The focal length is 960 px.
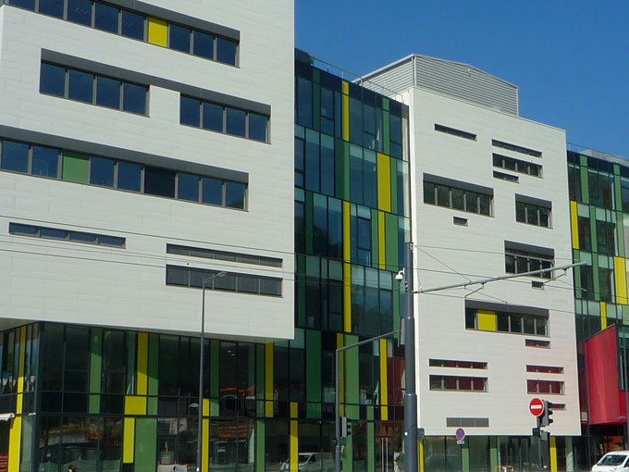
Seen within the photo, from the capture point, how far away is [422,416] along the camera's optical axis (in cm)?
5394

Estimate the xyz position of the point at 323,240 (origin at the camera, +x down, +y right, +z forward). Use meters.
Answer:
(0.23, 0.50, 52.81)

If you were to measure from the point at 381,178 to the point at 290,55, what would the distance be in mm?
10083

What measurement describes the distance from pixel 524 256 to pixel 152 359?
2777 cm

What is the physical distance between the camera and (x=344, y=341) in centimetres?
5309

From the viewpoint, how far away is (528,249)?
62.3 meters

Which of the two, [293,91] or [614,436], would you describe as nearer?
[293,91]

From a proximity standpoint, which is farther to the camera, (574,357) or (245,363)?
(574,357)

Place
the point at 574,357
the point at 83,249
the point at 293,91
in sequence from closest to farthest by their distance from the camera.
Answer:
the point at 83,249
the point at 293,91
the point at 574,357

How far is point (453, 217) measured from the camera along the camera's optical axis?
5875 centimetres

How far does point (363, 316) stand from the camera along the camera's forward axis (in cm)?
5447

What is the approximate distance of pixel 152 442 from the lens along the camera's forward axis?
4386 cm

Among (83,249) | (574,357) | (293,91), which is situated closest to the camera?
(83,249)

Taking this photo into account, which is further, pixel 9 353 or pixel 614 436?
pixel 614 436

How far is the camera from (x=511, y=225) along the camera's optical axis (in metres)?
61.5

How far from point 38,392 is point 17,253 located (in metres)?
5.88

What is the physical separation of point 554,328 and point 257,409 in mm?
23421

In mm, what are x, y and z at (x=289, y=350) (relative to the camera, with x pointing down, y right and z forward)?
(5952, -1310, 50110)

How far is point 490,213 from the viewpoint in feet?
199

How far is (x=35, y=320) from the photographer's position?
40.5 m

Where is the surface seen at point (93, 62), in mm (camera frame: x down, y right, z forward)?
(-7691, -9767, 43232)

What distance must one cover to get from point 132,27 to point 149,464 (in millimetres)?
20019

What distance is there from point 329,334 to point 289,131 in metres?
11.3
